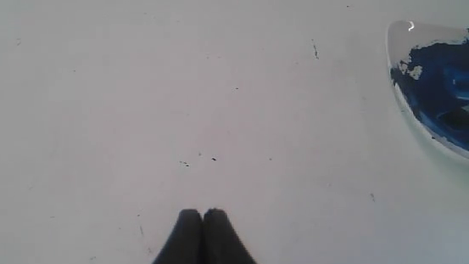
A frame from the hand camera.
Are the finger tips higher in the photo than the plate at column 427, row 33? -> No.
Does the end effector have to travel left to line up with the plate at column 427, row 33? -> No.
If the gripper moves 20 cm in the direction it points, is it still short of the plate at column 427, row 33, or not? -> Yes.
